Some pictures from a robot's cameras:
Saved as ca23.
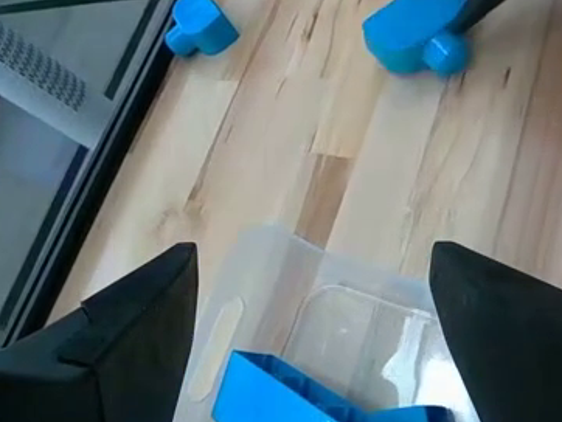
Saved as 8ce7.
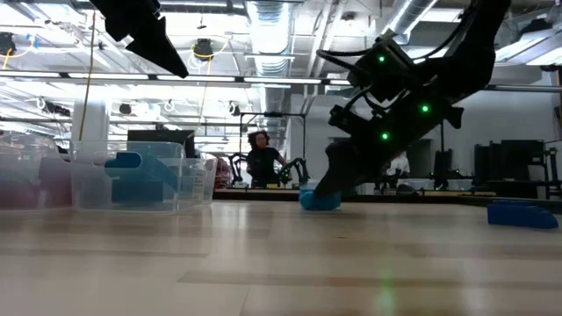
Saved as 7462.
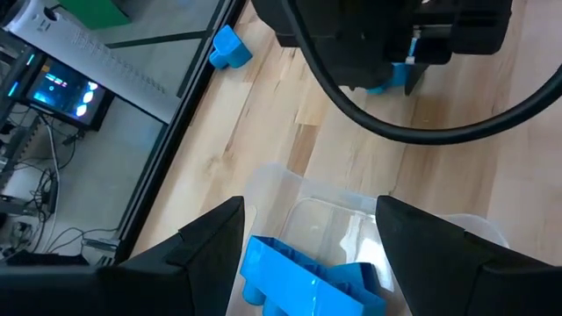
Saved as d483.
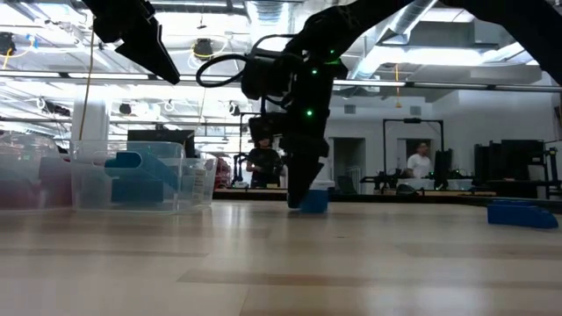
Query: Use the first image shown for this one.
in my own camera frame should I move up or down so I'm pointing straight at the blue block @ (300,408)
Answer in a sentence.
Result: To point right at the blue block @ (300,408), the image-frame shift for the gripper is down.
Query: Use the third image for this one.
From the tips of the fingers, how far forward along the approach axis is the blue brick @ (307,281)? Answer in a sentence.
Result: The approach-axis offset between the TCP and the blue brick @ (307,281) is 70 millimeters.
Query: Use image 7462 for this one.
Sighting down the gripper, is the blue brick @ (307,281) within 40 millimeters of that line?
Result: No.
